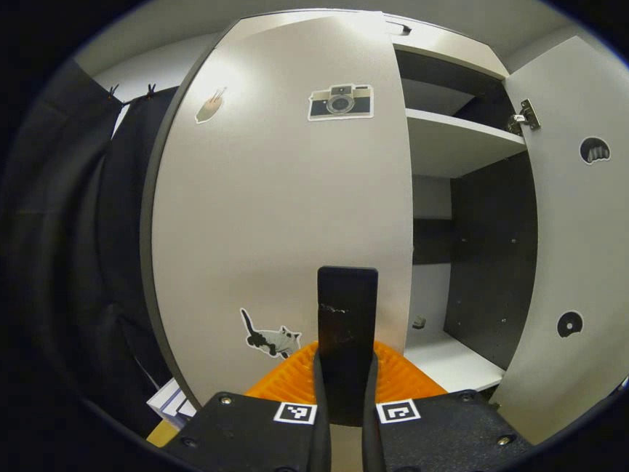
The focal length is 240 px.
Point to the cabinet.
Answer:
(454, 146)

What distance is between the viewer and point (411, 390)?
0.077 metres

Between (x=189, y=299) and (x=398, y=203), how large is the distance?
20.5 cm

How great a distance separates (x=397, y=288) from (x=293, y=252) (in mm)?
87

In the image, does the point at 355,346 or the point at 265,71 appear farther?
the point at 265,71

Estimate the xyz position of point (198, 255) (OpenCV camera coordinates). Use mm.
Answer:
(-102, 20, 185)

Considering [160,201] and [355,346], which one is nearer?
[355,346]

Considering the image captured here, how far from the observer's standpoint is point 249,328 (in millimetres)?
185

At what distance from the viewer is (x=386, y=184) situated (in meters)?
0.170

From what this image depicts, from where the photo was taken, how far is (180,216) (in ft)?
0.609

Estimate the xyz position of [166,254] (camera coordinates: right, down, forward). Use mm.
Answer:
(-139, 21, 185)

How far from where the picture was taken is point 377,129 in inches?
6.82

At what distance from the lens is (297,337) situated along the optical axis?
0.183m

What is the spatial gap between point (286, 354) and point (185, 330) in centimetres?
10.3

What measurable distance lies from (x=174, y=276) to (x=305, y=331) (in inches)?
5.17

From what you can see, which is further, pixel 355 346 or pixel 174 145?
pixel 174 145

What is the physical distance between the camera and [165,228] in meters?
0.186

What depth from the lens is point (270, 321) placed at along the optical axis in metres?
0.184
